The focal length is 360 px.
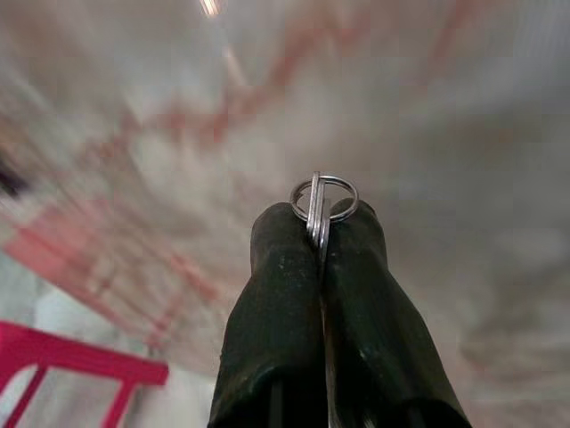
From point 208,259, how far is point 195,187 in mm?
74

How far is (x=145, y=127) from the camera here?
14.7cm

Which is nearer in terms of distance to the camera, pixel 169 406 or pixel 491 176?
pixel 491 176

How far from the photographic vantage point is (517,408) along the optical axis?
0.268 meters

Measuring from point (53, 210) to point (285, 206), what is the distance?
0.224 m

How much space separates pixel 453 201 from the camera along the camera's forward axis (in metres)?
0.122

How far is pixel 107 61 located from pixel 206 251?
0.412ft

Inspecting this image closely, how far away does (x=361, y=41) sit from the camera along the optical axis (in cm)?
9.1

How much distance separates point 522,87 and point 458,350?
0.184 m

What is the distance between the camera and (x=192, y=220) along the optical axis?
0.196 metres

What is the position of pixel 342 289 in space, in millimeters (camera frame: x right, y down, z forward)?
(10, 14, 64)

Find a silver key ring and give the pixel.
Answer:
[323, 198]

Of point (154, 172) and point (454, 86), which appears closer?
point (454, 86)

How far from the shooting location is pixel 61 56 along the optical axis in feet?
0.426

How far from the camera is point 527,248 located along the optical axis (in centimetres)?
12.9

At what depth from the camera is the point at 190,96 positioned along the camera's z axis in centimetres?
12.6

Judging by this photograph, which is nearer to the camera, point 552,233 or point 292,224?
point 292,224

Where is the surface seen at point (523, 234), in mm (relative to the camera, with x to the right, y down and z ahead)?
(84, 9, 124)
